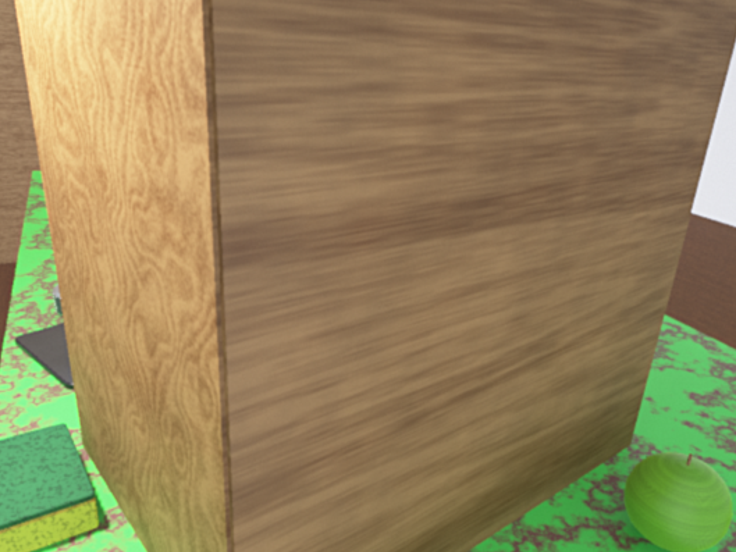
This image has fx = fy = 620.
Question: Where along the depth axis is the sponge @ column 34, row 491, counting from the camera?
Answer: approximately 48.5 cm

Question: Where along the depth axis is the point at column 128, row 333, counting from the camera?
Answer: approximately 39.8 cm

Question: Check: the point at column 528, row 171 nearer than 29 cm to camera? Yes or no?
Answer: no

